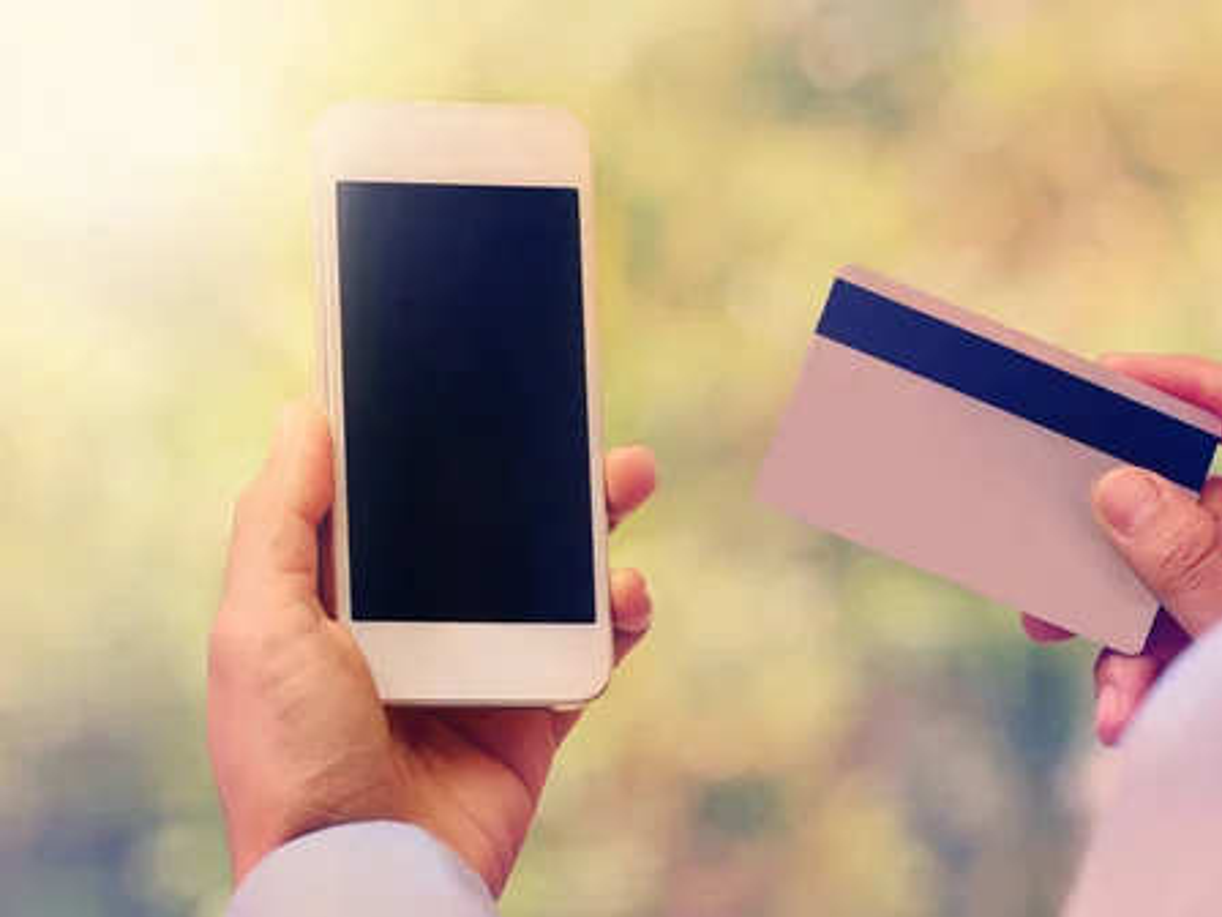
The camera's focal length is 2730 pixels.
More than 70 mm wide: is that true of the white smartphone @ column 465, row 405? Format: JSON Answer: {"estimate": false}
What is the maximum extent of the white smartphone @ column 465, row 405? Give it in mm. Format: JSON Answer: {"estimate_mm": 123}
